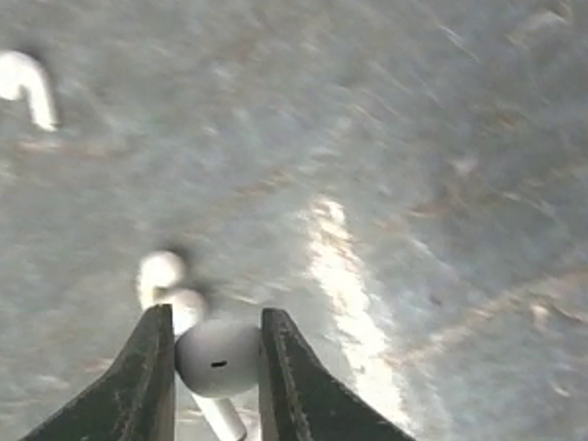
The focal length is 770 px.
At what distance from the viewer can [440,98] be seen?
22.3cm

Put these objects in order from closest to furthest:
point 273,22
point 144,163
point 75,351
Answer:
point 273,22
point 144,163
point 75,351

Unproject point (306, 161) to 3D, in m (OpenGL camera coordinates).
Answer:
(0.004, 0.018, -0.240)

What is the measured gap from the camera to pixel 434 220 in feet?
0.75

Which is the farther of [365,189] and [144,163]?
[144,163]

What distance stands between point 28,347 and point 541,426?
0.19 m

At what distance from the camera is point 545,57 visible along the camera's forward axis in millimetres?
211

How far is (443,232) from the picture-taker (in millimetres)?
227

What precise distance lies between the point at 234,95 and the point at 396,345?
0.308 feet

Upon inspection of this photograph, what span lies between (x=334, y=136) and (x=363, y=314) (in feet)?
0.18

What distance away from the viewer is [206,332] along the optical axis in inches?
5.85

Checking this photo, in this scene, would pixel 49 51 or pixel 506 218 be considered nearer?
pixel 506 218

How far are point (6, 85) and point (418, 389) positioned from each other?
178 mm

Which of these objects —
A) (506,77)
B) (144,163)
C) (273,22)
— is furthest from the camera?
(144,163)

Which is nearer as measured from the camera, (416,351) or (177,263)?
(416,351)

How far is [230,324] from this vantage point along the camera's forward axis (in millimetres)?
149

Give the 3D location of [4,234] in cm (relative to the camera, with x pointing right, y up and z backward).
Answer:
(-11.3, -0.5, -29.2)

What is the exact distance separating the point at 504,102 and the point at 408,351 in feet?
0.26

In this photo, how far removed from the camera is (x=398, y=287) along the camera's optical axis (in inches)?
9.22

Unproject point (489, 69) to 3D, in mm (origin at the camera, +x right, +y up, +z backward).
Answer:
(54, 42, -216)

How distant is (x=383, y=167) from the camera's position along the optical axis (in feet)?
0.76

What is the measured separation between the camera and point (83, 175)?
0.27 metres

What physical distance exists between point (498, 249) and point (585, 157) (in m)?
0.03
